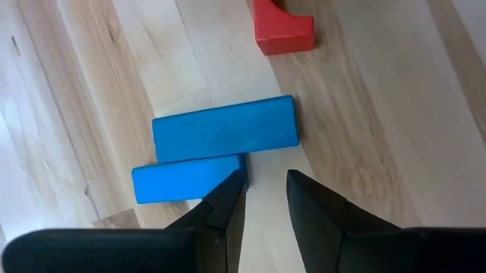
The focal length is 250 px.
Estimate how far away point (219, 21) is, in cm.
15.8
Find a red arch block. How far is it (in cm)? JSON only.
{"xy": [282, 29], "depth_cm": 12.0}
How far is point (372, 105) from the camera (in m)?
0.14
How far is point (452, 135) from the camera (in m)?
0.13
